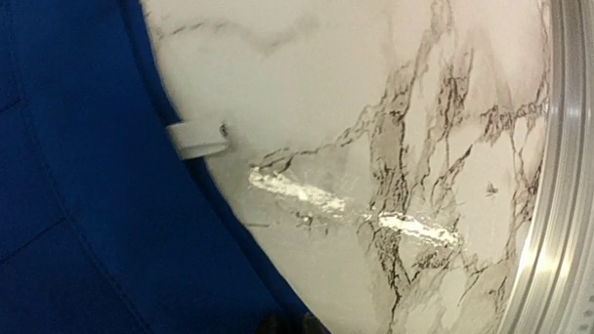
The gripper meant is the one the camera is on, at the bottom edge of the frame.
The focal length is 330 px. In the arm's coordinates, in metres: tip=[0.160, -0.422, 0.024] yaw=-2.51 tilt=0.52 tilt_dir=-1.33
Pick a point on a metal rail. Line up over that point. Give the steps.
Metal rail: at (565, 213)
Going straight down, the gripper lands at: (288, 327)
Error right in the image ≈ 0.159 m
Error up in the image ≈ 0.024 m
Image right, in the arm's axes = (cos(yaw), sin(yaw)) = (cos(-2.51), sin(-2.51)) = (-0.807, -0.590)
Image up, in the arm's axes = (-sin(yaw), cos(yaw)) = (0.590, -0.807)
Move = error right * image right + error up * image up = 0.159 * (-0.807, -0.590) + 0.024 * (0.590, -0.807) = (-0.114, -0.113) m
Goal = tip + move = (0.160, -0.422) + (-0.114, -0.113) = (0.046, -0.535) m
Length of the move = sqrt((-0.114)^2 + (-0.113)^2) = 0.161 m
Lined up already (within 0.02 m)? 0.161 >= 0.02, so no
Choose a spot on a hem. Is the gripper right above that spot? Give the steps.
Hem: at (254, 279)
Going straight down, the gripper lands at: (288, 327)
Error right in the image ≈ -0.010 m
Error up in the image ≈ 0.016 m
Image right, in the arm's axes = (cos(yaw), sin(yaw)) = (cos(-2.51), sin(-2.51)) = (-0.807, -0.590)
Image up, in the arm's axes = (-sin(yaw), cos(yaw)) = (0.590, -0.807)
Move = error right * image right + error up * image up = -0.010 * (-0.807, -0.590) + 0.016 * (0.590, -0.807) = (0.018, -0.007) m
Goal = tip + move = (0.160, -0.422) + (0.018, -0.007) = (0.178, -0.429) m
Length of the move = sqrt(0.018^2 + (-0.007)^2) = 0.019 m
Lined up (within 0.02 m)? 0.019 < 0.02, so yes
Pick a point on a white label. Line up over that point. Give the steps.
White label: at (197, 137)
Going straight down, the gripper lands at: (288, 327)
Error right in the image ≈ -0.027 m
Error up in the image ≈ 0.060 m
Image right, in the arm's axes = (cos(yaw), sin(yaw)) = (cos(-2.51), sin(-2.51)) = (-0.807, -0.590)
Image up, in the arm's axes = (-sin(yaw), cos(yaw)) = (0.590, -0.807)
Move = error right * image right + error up * image up = -0.027 * (-0.807, -0.590) + 0.060 * (0.590, -0.807) = (0.057, -0.032) m
Goal = tip + move = (0.160, -0.422) + (0.057, -0.032) = (0.217, -0.454) m
Length of the move = sqrt(0.057^2 + (-0.032)^2) = 0.065 m
Lined up already (within 0.02 m)? 0.065 >= 0.02, so no
